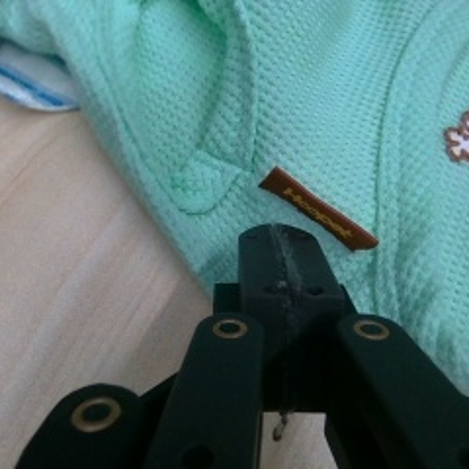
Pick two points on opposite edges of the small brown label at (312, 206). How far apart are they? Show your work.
True span ≈ 2.9 cm
Opposite edges: (268, 175), (370, 247)
Span in the image = √((370 − 268)² + (247 − 175)²) = 125 px
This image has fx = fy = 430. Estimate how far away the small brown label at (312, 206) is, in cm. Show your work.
Distance from the camera = focal length × true span ÷ span in the image = 430 × 2.9 ÷ 125 = 10.0 cm
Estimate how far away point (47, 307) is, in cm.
11.0
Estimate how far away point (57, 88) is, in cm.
12.9
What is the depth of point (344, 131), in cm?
10.8
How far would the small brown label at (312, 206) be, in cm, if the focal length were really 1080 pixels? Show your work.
Distance from the camera = focal length × true span ÷ span in the image = 1080 × 2.9 ÷ 125 = 25.1 cm
